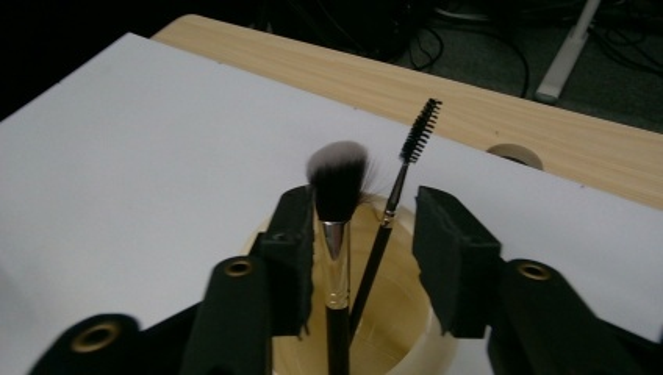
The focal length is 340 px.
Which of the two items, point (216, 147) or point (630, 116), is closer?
point (216, 147)

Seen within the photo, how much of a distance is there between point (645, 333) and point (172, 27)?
644 millimetres

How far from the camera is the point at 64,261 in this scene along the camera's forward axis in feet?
0.95

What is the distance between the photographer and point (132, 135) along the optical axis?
0.37 metres

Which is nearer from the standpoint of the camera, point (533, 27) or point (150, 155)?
point (150, 155)

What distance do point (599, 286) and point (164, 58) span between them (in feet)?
1.68

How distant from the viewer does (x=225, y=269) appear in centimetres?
6.8

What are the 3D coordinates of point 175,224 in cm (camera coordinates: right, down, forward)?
(-13.3, 3.2, 29.0)

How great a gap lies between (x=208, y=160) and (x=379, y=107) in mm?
180

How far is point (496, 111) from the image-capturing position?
1.064 feet

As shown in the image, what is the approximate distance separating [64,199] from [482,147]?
15.87 inches

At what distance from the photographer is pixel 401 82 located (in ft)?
1.22

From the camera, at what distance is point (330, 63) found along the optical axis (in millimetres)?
413

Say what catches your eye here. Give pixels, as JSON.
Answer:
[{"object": "thin black spoolie wand", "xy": [410, 147]}]

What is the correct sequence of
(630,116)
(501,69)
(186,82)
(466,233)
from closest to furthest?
(466,233) → (186,82) → (630,116) → (501,69)

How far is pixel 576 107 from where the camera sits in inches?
42.98

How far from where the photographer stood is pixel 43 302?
0.891 feet

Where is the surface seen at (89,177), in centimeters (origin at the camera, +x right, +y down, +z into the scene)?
(-24.7, -1.0, 34.6)
